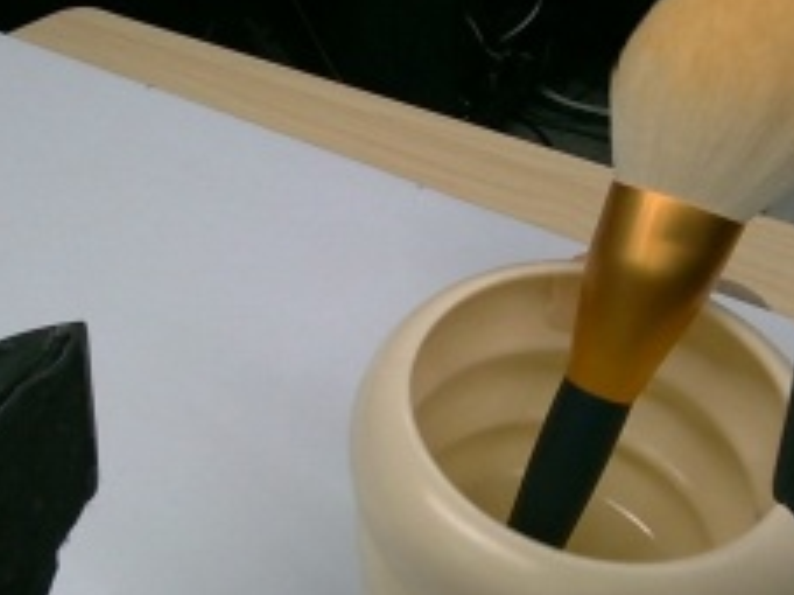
Input: Which side, right or left, should the arm veer to avoid clipping the copper ferrule?
Output: Left
Input: To fix the centring error on the copper ferrule, should the camera be rotated right or left?
Output: Right
